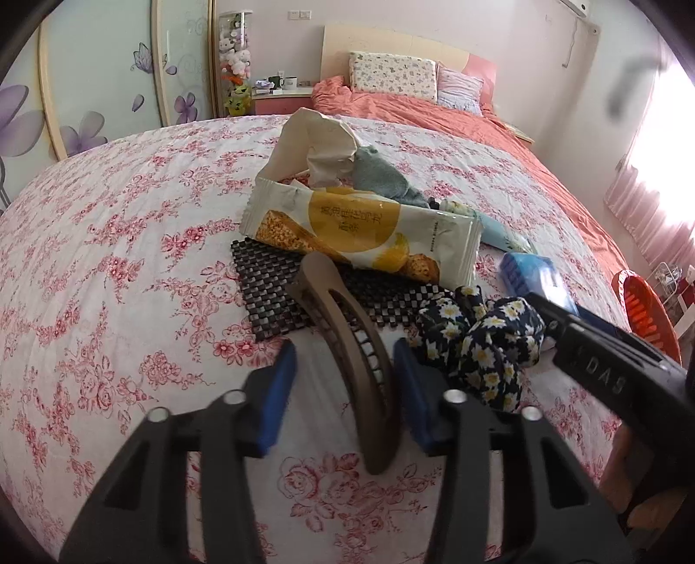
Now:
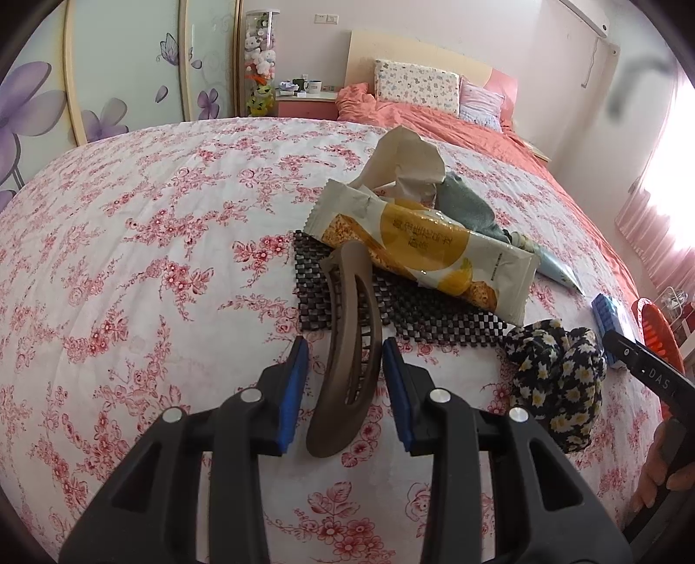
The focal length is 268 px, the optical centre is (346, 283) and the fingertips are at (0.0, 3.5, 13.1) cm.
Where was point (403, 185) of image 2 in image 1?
[315, 165]
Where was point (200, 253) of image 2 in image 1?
[138, 247]
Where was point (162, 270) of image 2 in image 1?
[108, 265]
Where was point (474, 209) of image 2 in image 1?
[383, 178]
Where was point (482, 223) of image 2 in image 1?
[391, 191]
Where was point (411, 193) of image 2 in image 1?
[326, 173]
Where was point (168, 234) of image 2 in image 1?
[116, 234]
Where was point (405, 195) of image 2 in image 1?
[318, 175]
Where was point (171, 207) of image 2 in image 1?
[123, 210]
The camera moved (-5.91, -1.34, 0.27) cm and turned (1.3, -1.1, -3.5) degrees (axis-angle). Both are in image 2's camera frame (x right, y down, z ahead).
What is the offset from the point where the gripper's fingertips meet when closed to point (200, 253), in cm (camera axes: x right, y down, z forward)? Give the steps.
Same point in image 1: (138, 247)
Lens distortion: too large to triangulate
Depth by eye ≈ 16.1 cm
Right of the camera ≈ -9.8 cm
Down from the camera ≈ -2.1 cm
From the fingertips = (right, down, depth) - fingertips = (-9.8, -2.1, 16.1) - (0.0, 3.5, 13.1) = (-9.8, -5.6, 3.0) cm
Between the fingers? no
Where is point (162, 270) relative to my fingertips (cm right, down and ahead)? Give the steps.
Same point in image 1: (108, 265)
Lens distortion: too large to triangulate
Depth by eye ≈ 14.6 cm
Right of the camera ≈ -12.1 cm
Down from the camera ≈ -0.8 cm
From the fingertips = (right, down, depth) - fingertips = (-12.1, -0.8, 14.6) - (0.0, 3.5, 13.1) = (-12.1, -4.3, 1.5) cm
Between the fingers? no
